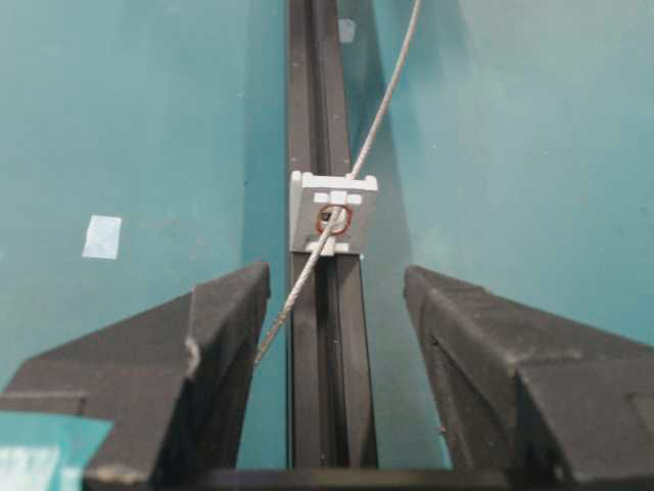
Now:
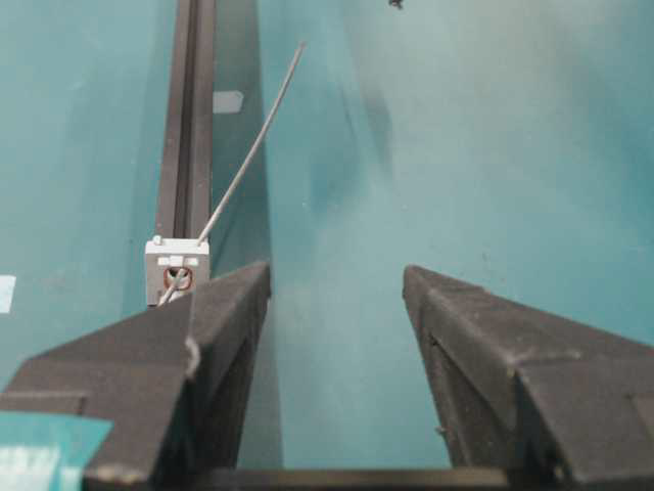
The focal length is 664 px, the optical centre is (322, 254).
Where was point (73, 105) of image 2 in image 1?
[171, 31]
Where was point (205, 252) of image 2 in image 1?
[373, 187]
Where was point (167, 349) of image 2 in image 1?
on the gripper
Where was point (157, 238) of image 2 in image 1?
[301, 173]
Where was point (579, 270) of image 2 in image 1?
out of view
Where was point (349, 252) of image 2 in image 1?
[491, 202]
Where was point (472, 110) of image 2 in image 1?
[612, 48]
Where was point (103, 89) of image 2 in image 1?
[203, 14]
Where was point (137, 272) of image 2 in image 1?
[255, 218]
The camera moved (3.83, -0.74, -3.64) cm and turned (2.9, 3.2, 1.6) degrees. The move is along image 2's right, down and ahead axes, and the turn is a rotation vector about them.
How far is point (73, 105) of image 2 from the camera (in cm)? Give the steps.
In image 1: (171, 31)
Lens distortion: small
Without the rotation = (171, 31) rotated by (-2.9, -3.2, -1.6) degrees = (128, 70)
Disparity in x = 128 - 73 = 55 px
Pixels from centre = 128 - 322 = -194 px
Depth = (focal length × move right - pixels from centre × move ahead) / disparity = (664 × 3.83 - (-194) × (-3.64)) / 55 = (2543.12 - 706.16) / 55 = 1836.96 / 55 = 33.4 cm
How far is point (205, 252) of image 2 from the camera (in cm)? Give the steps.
In image 1: (373, 187)
Lens distortion: small
Without the rotation = (373, 187) rotated by (-2.9, -3.2, -1.6) degrees = (334, 220)
Disparity in x = 334 - 205 = 129 px
Pixels from centre = 334 - 322 = 12 px
Depth = (focal length × move right - pixels from centre × move ahead) / disparity = (664 × 3.83 - 12 × (-3.64)) / 129 = (2543.12 - (-43.68)) / 129 = 2586.8 / 129 = 20.1 cm
